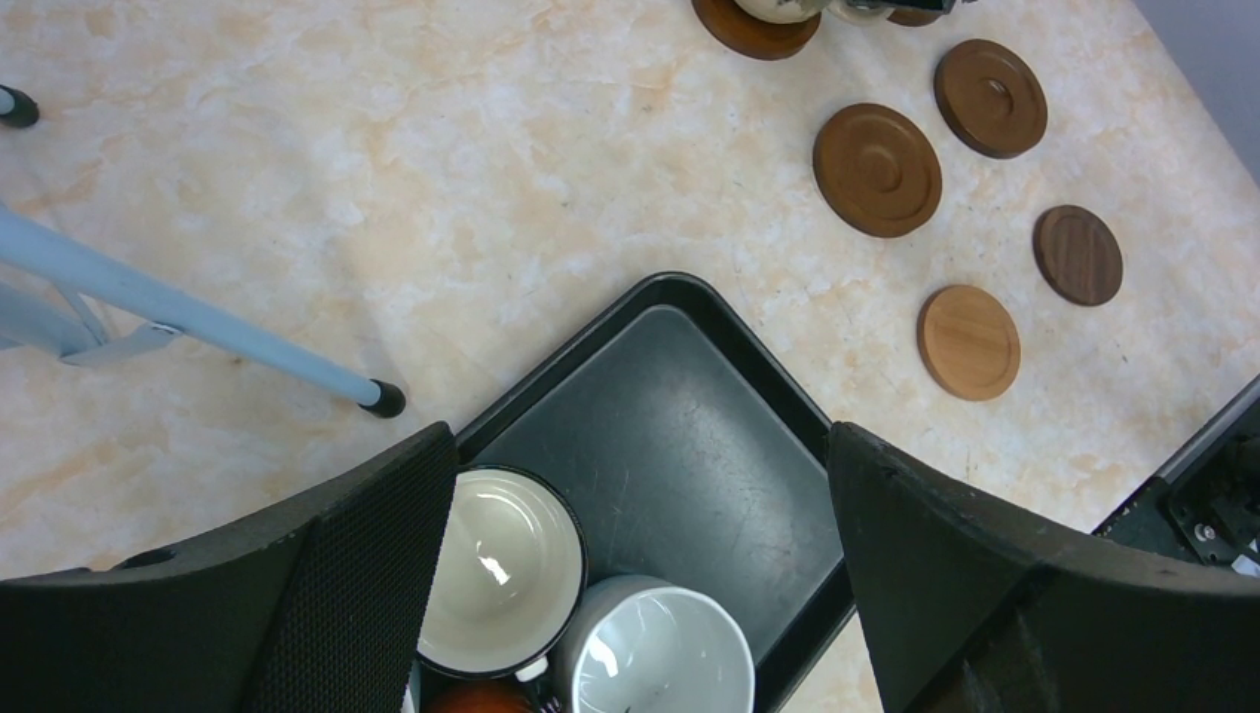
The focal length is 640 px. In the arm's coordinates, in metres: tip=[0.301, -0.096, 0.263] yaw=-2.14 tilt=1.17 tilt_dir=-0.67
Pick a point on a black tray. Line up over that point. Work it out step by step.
Black tray: pixel (663, 422)
Going straight down, the gripper lands at: (558, 492)
Error right in the image ≈ 0.075 m
Error up in the image ≈ 0.053 m
Image right, in the arm's axes = (cos(yaw), sin(yaw)) = (cos(-2.14), sin(-2.14)) = (-0.539, -0.842)
Image up, in the arm's axes = (-sin(yaw), cos(yaw)) = (0.842, -0.539)
Move = error right * image right + error up * image up = 0.075 * (-0.539, -0.842) + 0.053 * (0.842, -0.539) = (0.004, -0.092) m
Target = tip + move = (0.301, -0.096) + (0.004, -0.092) = (0.305, -0.188) m
Length of the move = sqrt(0.004^2 + (-0.092)^2) = 0.092 m
Lined up before moving (within 0.02 m)? 0.092 >= 0.02, so no
